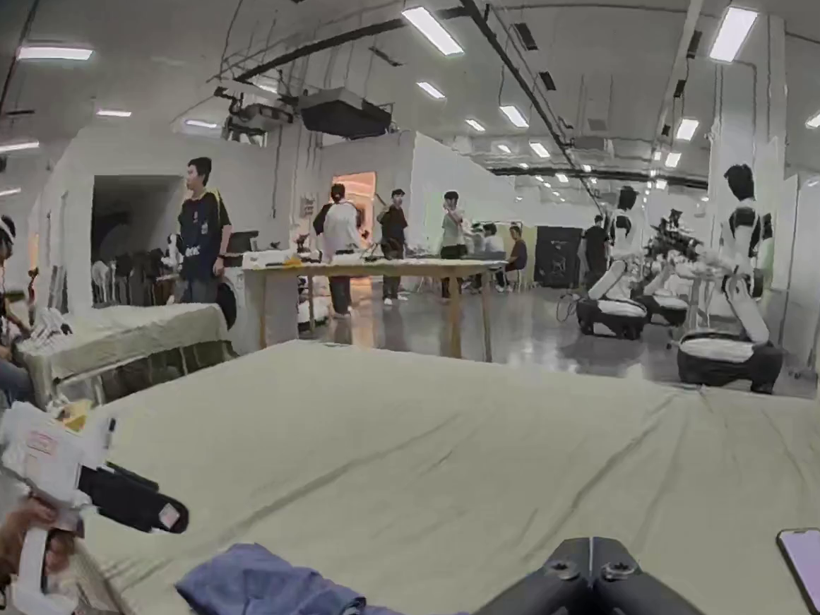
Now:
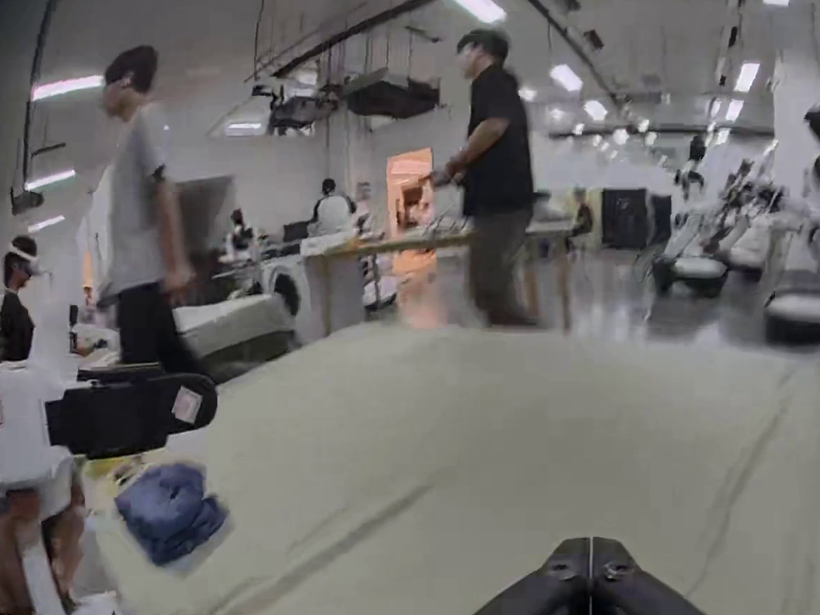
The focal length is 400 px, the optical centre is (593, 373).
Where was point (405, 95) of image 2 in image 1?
[358, 116]
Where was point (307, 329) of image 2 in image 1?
[242, 341]
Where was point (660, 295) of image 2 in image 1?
[582, 334]
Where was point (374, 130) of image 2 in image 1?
[324, 147]
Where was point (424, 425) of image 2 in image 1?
[343, 430]
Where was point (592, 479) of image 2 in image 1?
[472, 476]
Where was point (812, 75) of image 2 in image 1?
[748, 131]
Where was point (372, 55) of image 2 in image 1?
[333, 72]
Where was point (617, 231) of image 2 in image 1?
[550, 269]
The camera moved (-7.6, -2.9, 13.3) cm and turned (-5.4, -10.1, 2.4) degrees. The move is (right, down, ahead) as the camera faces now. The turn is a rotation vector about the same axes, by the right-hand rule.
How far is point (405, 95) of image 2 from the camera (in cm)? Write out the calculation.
Match in image 1: (358, 116)
Lens distortion: too large to triangulate
Estimated depth ≈ 524.7 cm
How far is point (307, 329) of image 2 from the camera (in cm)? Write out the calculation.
Match in image 1: (242, 341)
Lens distortion: too large to triangulate
Estimated depth ≈ 239.1 cm
